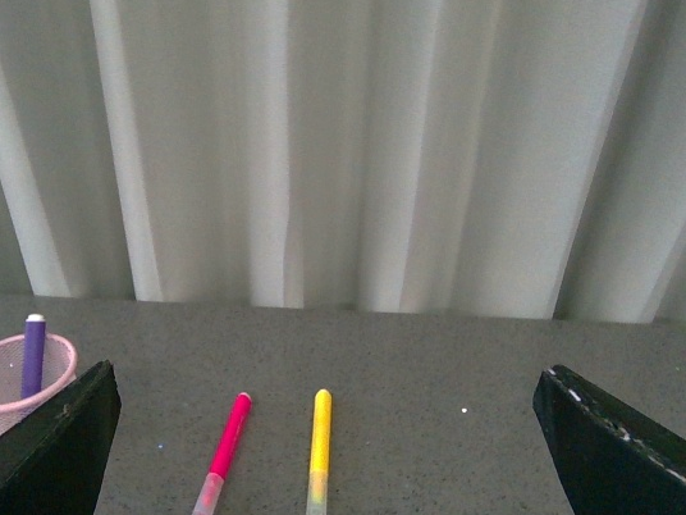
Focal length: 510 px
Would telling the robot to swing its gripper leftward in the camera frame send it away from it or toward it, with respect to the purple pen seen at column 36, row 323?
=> Toward it.
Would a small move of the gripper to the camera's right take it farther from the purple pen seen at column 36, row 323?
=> Yes.
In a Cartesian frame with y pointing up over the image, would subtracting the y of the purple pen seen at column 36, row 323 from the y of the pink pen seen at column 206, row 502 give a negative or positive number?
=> Negative.
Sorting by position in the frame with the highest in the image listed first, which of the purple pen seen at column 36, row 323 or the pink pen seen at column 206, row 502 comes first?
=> The purple pen.
